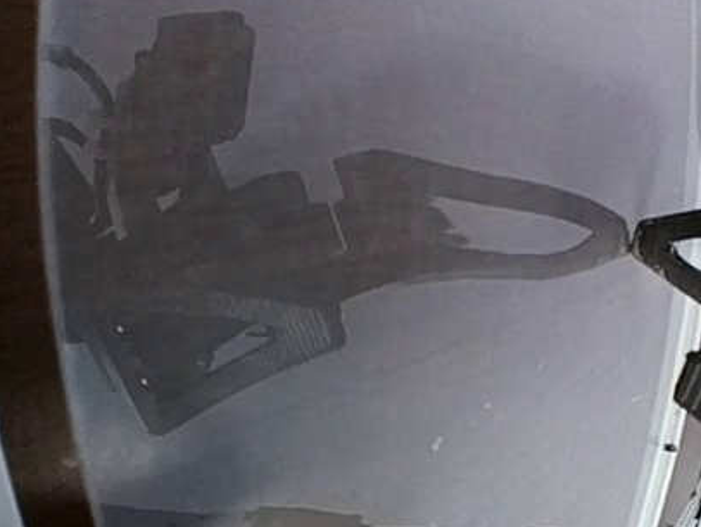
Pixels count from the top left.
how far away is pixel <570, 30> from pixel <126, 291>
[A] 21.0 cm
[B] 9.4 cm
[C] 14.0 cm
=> [C]
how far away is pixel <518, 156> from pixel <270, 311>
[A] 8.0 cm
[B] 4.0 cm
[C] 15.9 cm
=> [A]
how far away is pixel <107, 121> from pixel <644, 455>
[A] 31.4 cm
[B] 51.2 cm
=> [A]
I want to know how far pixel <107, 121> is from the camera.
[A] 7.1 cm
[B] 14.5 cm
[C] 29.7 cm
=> [A]
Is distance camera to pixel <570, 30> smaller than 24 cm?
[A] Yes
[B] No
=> [A]
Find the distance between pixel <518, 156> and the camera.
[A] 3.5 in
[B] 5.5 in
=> [B]
